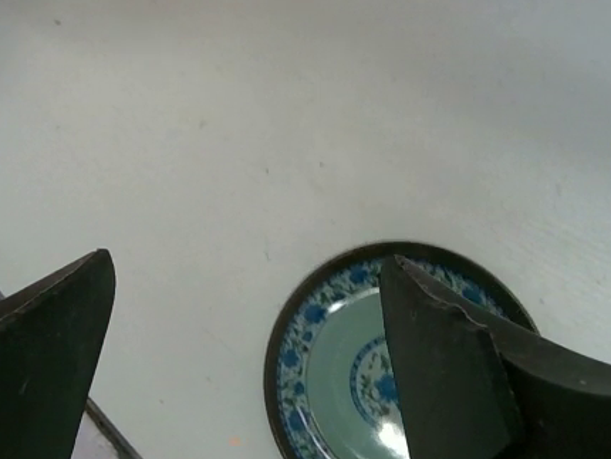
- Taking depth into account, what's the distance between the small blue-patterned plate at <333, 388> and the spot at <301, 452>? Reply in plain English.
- Close to 0.039 m.
